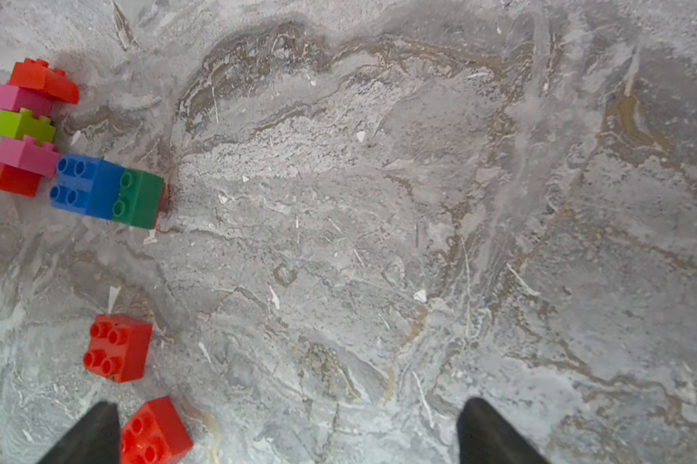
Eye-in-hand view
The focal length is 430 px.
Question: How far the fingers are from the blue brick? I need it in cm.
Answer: 20.4

